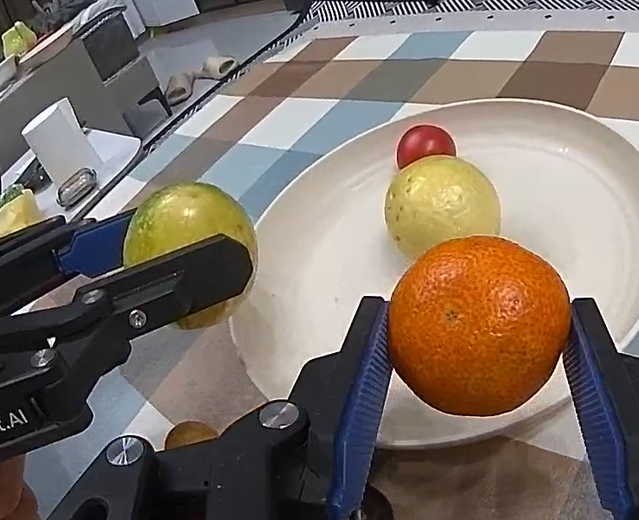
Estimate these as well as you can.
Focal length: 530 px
> the spot at pixel <195, 473> or the spot at pixel <270, 260> nearer to camera
Should be the spot at pixel <195, 473>.
> The spot at pixel <156, 19> is it farther from camera than the spot at pixel <259, 316>? Answer yes or no.
Yes
> Depth estimate for the spot at pixel <576, 310>, please.
Depth: 0.108 meters.
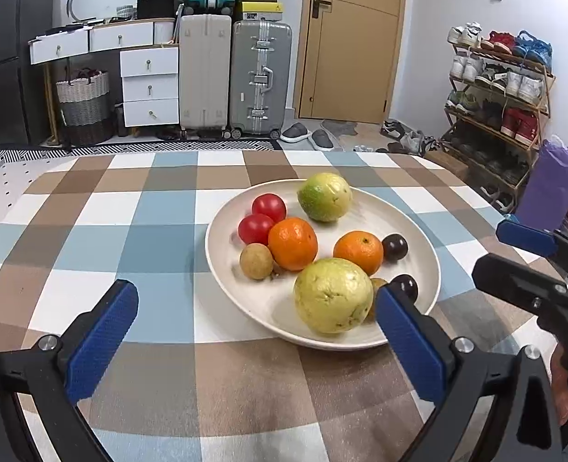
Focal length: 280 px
> the spot at pixel <410, 141> or the spot at pixel <485, 191> nearer to camera
Should be the spot at pixel <485, 191>.
> The spot at pixel <264, 305> is it farther from camera than the spot at pixel <114, 143>? Answer yes or no.
No
> Depth estimate for the spot at pixel <253, 328>, please.
Depth: 0.213 meters.
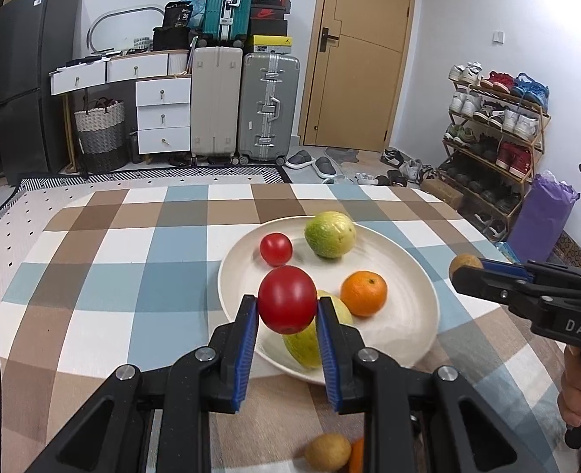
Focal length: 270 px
> the spot at pixel <459, 296> or the spot at pixel <208, 135> nearer to camera
Should be the spot at pixel <459, 296>.
> The spot at pixel <222, 94> is it farther from camera than the spot at pixel <107, 326>? Answer yes or no.
Yes
> Depth estimate for the spot at pixel <168, 238>, please.
Depth: 0.323 meters.
